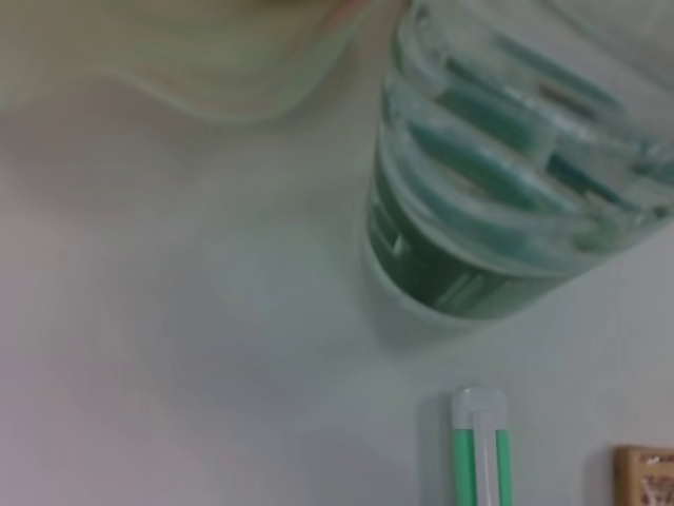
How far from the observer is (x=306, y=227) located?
0.212 metres

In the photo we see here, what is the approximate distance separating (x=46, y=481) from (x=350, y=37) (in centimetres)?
17.4

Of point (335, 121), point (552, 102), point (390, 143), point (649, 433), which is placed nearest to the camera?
point (552, 102)

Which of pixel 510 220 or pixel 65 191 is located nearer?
pixel 510 220

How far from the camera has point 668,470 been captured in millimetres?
184

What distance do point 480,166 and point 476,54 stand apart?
1.8 centimetres

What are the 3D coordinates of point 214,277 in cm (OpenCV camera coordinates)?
(-3.7, 0.7, 20.8)

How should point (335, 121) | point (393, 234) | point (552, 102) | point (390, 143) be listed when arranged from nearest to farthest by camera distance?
point (552, 102) → point (390, 143) → point (393, 234) → point (335, 121)

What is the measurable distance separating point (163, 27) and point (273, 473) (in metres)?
0.155

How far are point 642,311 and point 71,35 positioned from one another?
21.2 cm

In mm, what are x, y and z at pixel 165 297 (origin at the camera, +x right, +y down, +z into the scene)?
(-53, 14, 207)

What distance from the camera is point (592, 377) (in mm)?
199

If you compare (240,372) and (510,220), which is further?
(240,372)

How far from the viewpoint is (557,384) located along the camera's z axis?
0.199 meters

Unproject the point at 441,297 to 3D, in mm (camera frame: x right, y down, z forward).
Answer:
(28, 10, 158)

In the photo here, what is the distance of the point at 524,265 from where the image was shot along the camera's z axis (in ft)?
0.388

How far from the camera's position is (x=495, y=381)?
0.199 meters

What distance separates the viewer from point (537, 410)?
197 millimetres

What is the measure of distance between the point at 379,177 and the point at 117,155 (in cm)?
11.9

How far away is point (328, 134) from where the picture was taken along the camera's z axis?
21.9cm

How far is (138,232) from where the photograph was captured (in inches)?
8.36

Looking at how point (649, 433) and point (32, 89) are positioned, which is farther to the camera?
point (32, 89)

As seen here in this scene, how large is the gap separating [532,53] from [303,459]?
0.480 ft
